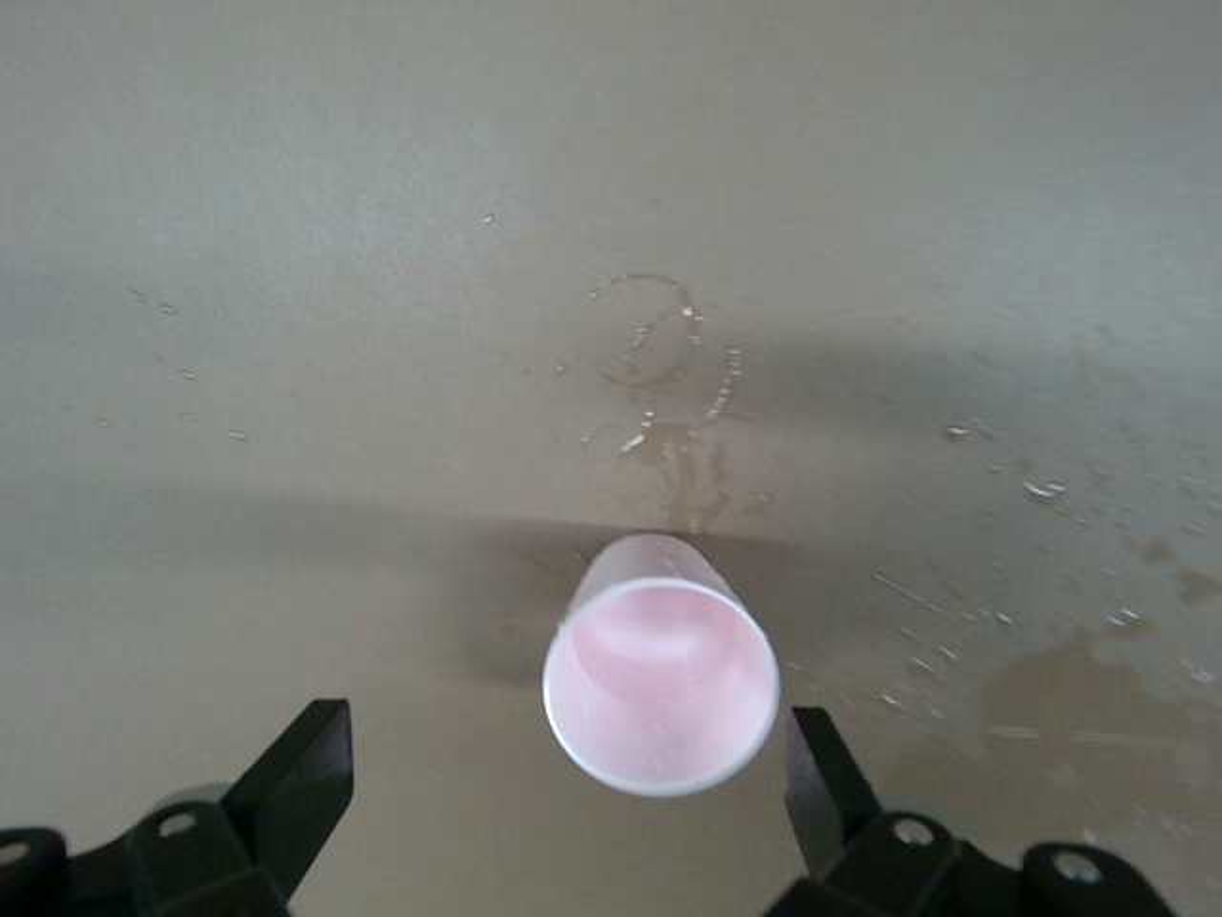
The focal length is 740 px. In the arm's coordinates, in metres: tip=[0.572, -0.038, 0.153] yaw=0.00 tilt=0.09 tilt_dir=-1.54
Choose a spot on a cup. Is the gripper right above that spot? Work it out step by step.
Cup: at (659, 669)
Where the gripper would land: (590, 550)
Gap right in the picture ≈ 0.028 m
Gap up in the picture ≈ -0.052 m
Picture right, in the arm's axes = (cos(yaw), sin(yaw)) = (cos(0.00), sin(0.00)) = (1.000, 0.000)
Picture up, in the arm's axes = (-sin(yaw), cos(yaw)) = (0.000, 1.000)
Move = gap right × picture right + gap up × picture up = 0.028 × (1.000, 0.000) + (-0.052) × (0.000, 1.000) = (0.028, -0.052) m
New position = tip + move = (0.572, -0.038) + (0.028, -0.052) = (0.600, -0.090) m
Length of the move = √(0.028² + (-0.052)²) = 0.059 m
Lined up (within 0.02 m)? 0.059 ≥ 0.02, so no
